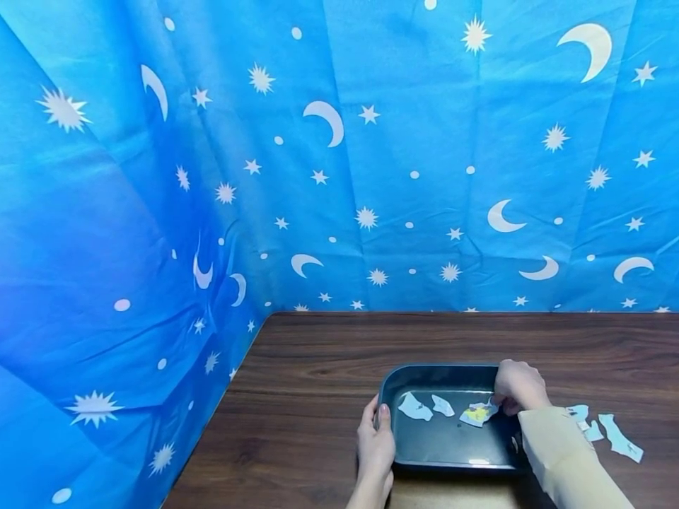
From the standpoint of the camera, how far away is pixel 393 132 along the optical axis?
0.516 m

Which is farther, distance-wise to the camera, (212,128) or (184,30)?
(212,128)

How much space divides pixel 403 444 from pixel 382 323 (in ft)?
0.888

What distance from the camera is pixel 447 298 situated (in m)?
0.709

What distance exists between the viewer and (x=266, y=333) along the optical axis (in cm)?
79.7

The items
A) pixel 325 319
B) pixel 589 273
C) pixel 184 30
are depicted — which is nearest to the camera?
pixel 184 30

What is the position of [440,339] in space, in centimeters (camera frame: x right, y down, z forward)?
(19.9, 18.8, 66.6)

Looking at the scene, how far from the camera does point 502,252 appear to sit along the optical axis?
1.957 feet

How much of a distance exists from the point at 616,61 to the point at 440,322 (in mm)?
560

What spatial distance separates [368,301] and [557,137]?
498mm

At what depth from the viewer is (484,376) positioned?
56.4cm

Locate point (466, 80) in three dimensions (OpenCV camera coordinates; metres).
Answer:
(0.167, -0.258, 0.440)

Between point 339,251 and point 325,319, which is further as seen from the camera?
point 325,319

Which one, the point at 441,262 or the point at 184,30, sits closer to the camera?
the point at 184,30

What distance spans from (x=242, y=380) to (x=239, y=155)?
454 mm

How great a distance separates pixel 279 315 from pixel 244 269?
0.159 metres

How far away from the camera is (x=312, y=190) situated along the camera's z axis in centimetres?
62.5

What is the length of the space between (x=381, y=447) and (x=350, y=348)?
0.258 m

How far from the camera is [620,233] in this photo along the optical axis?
1.707 ft

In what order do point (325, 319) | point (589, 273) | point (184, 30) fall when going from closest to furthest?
point (184, 30), point (589, 273), point (325, 319)

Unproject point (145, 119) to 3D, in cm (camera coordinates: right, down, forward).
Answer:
(-21.2, -16.7, 43.4)

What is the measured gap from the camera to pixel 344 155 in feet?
1.843

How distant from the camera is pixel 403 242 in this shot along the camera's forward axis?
64.1cm
